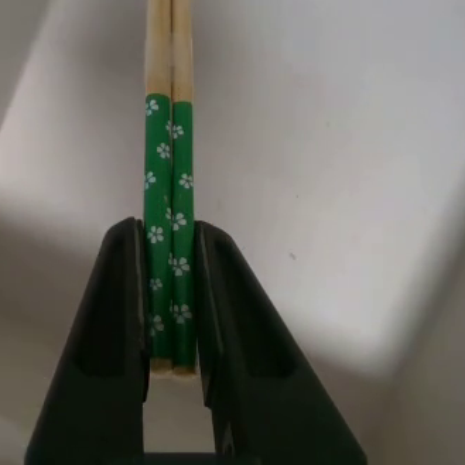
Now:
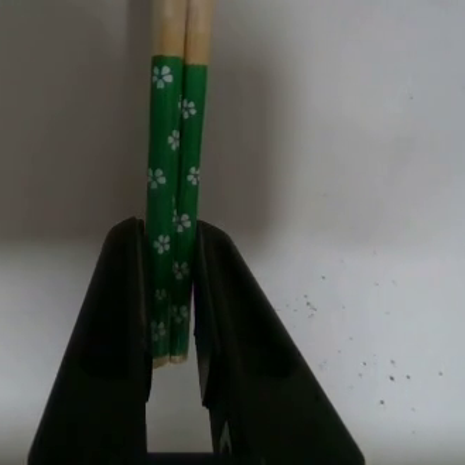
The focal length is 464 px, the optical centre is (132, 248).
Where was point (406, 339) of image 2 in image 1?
[264, 247]
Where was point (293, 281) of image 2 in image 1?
[216, 199]
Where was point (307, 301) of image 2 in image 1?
[221, 211]
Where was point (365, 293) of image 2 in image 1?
[248, 215]
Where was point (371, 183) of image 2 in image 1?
[259, 164]
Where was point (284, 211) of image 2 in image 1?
[219, 165]
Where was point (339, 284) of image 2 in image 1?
[237, 207]
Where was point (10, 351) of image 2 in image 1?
[78, 193]
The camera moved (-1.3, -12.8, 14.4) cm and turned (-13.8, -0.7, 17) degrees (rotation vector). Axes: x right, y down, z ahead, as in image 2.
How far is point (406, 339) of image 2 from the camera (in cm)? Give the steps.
Same point in image 1: (264, 247)
Lens distortion: small
Without the rotation = (264, 247) rotated by (13.8, 0.7, -17) degrees = (252, 93)
Shift in y = 93 - 339 = -246 px
Pixels from centre = 93 - 248 = -155 px
Depth = (focal length * move down - pixels from centre * move ahead) / shift = (464 * (-12.8) - (-155) * 14.4) / (-246) = (-5939.2 - (-2232)) / (-246) = -3707.2 / (-246) = 15.1 cm
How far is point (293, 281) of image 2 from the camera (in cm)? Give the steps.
Same point in image 1: (216, 199)
Lens distortion: small
Without the rotation = (216, 199) rotated by (13.8, 0.7, -17) degrees = (191, 57)
Shift in y = 57 - 281 = -224 px
Pixels from centre = 57 - 248 = -191 px
Depth = (focal length * move down - pixels from centre * move ahead) / shift = (464 * (-12.8) - (-191) * 14.4) / (-224) = (-5939.2 - (-2750.4)) / (-224) = -3188.8 / (-224) = 14.2 cm
